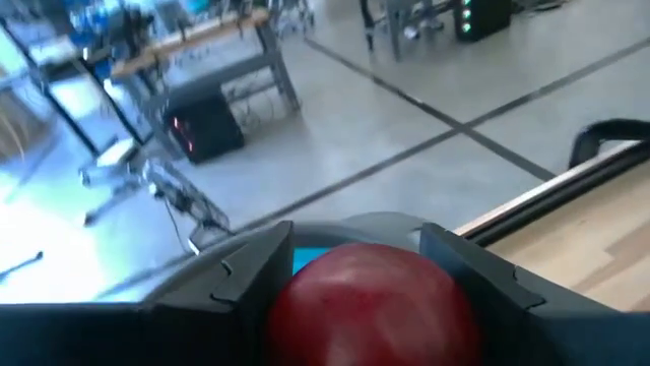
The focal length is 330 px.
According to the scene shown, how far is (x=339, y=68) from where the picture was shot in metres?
3.707

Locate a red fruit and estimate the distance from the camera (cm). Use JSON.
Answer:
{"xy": [371, 304], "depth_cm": 6.8}

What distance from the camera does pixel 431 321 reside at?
66 mm

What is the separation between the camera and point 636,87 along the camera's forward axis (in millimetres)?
2046

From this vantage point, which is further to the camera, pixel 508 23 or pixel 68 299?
pixel 508 23

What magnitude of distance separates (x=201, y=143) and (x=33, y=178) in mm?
2262

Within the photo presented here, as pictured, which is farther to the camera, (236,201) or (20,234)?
(20,234)

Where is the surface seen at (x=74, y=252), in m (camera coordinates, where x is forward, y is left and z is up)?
(2.198, 1.706, -0.452)

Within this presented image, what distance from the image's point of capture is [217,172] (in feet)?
8.693

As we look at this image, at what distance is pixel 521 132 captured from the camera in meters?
2.011

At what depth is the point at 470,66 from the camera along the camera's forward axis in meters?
2.939

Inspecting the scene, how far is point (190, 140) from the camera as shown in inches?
108.27

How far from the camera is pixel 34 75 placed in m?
2.486

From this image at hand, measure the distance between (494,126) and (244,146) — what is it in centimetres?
196.1

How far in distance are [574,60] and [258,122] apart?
8.866 ft

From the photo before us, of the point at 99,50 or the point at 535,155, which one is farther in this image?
the point at 99,50

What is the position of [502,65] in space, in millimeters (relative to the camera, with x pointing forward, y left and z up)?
(2791, -1499, 1028)

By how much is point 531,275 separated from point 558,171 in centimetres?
198.2
